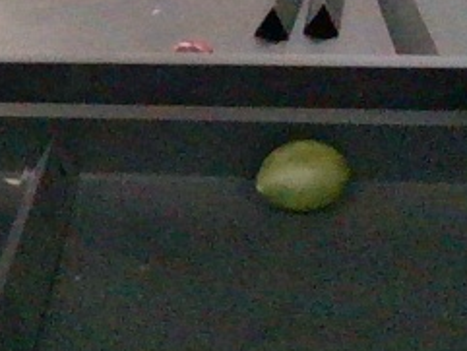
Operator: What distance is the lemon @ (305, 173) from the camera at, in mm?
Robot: About 750 millimetres.
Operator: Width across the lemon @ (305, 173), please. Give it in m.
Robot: About 0.091 metres.
